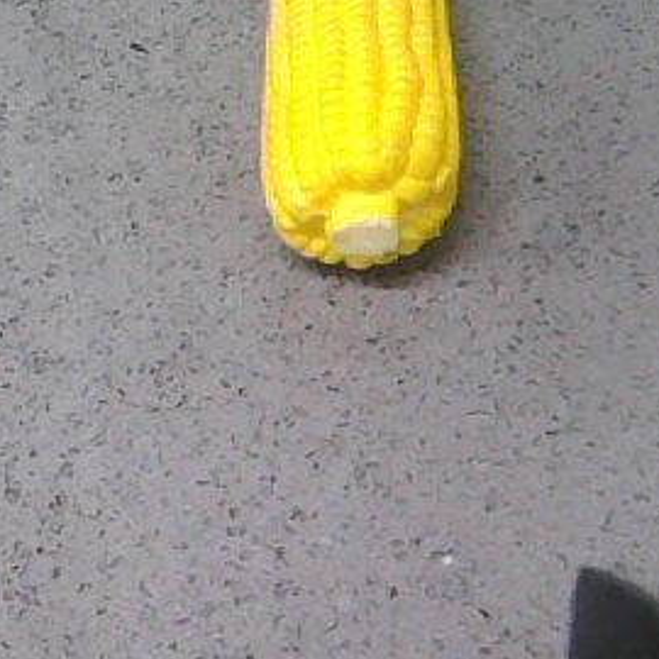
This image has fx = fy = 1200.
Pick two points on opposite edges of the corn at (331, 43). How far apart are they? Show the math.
Real size ~ 4.8 cm
Edge pixels: (267, 43), (450, 43)
Apparent size = 450 - 267 = 183 px
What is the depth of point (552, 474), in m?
0.29
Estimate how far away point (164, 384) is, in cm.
30.3
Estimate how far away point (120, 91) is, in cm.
35.8
